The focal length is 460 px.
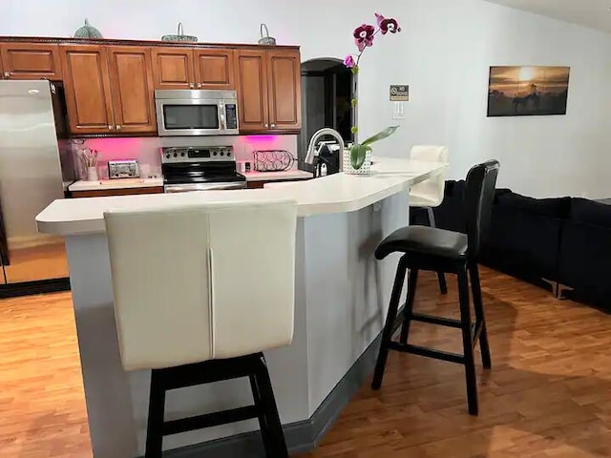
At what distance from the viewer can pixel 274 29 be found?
15.9ft

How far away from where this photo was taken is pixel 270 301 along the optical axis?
1358 mm

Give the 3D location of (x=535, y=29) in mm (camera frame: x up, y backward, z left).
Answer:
(2580, -5930, -2962)

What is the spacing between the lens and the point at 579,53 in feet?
20.4

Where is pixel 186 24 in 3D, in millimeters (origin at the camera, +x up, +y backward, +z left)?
(2040, -4578, 1184)

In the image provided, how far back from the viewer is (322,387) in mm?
2027

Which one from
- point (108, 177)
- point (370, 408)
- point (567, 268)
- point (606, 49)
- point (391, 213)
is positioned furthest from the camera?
point (606, 49)

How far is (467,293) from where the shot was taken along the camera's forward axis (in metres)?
2.09

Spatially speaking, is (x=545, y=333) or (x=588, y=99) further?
(x=588, y=99)

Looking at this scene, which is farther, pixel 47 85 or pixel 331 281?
pixel 47 85

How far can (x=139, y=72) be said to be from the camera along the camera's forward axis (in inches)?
165

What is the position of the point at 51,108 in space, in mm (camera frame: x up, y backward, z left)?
(978, -3723, 2061)

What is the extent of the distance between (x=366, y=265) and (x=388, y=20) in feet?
3.98

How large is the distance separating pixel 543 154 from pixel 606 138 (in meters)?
1.13

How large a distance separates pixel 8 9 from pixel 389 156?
410cm

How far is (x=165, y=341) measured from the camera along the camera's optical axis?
50.3 inches

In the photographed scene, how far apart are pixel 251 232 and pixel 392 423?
4.31 ft

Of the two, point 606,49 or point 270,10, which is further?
point 606,49

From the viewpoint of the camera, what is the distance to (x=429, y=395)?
2283 millimetres

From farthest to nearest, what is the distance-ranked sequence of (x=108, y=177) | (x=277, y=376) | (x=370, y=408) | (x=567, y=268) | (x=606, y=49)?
(x=606, y=49) > (x=108, y=177) > (x=567, y=268) > (x=370, y=408) > (x=277, y=376)

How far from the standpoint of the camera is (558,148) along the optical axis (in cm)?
634

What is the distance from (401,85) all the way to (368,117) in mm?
560

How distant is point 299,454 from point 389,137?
431 cm
